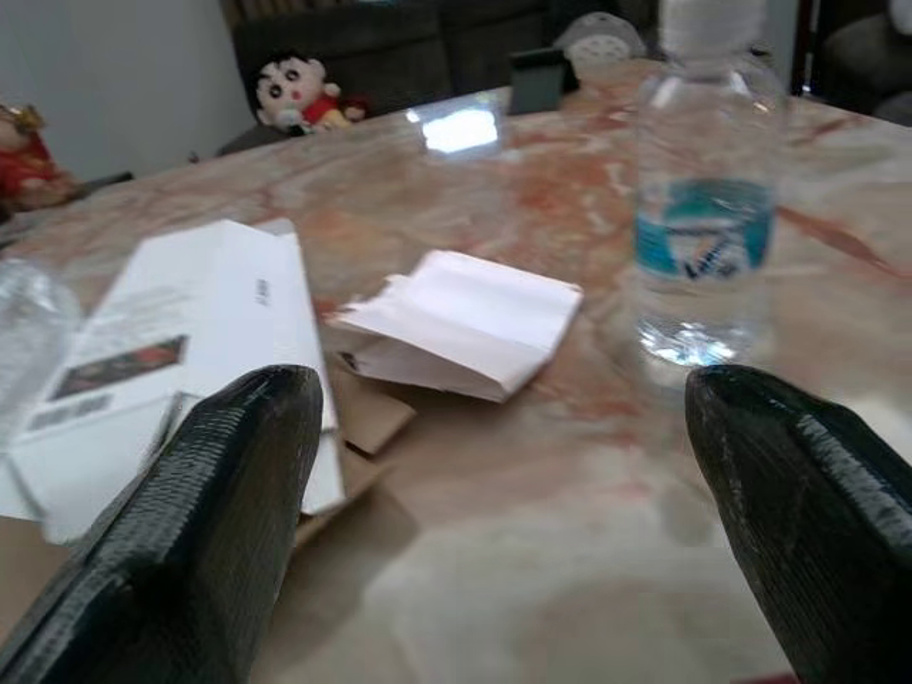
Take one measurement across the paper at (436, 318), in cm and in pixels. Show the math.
Actual size ≈ 10.4 cm
Edge pixels: (352, 303), (559, 342)
Size in the image = √((559 - 352)² + (342 - 303)²) = 211 px
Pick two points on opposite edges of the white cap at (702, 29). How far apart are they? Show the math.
Actual size ≈ 3.1 cm
Edge pixels: (660, 29), (761, 29)
Size in the image = 761 - 660 = 101 px
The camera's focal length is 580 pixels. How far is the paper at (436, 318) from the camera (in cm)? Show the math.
Depth = focal length × actual size / size in the image = 580 × 10.4 / 211 = 28.6 cm
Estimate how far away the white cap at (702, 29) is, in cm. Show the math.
Depth = focal length × actual size / size in the image = 580 × 3.1 / 101 = 17.8 cm
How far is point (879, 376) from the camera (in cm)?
21.8
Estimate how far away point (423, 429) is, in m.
0.25
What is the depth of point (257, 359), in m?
0.26
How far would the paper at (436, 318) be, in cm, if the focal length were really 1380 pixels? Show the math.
Depth = focal length × actual size / size in the image = 1380 × 10.4 / 211 = 68.0 cm
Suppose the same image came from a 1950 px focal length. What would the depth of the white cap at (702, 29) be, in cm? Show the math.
Depth = focal length × actual size / size in the image = 1950 × 3.1 / 101 = 59.9 cm
